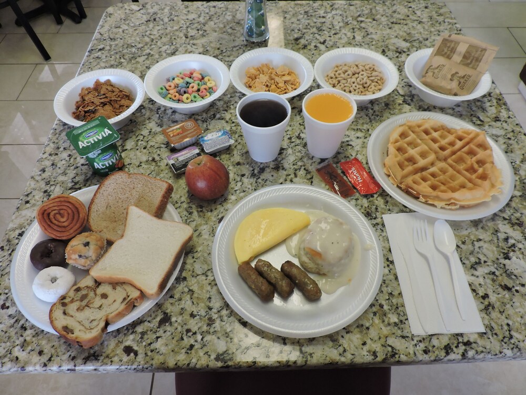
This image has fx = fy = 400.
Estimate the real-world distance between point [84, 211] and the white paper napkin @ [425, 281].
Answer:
That's roughly 43.7 centimetres.
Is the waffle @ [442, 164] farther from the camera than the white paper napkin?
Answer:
Yep.
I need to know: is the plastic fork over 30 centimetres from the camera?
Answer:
Yep.
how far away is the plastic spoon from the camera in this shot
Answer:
50.2 centimetres, roughly.
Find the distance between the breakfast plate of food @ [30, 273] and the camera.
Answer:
The camera is 47.3 centimetres from the breakfast plate of food @ [30, 273].
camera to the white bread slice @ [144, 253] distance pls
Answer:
I'd say 48.4 centimetres.
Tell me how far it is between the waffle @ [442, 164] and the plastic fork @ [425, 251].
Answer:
About 14.5 centimetres.
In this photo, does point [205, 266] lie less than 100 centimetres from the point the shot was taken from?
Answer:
Yep.
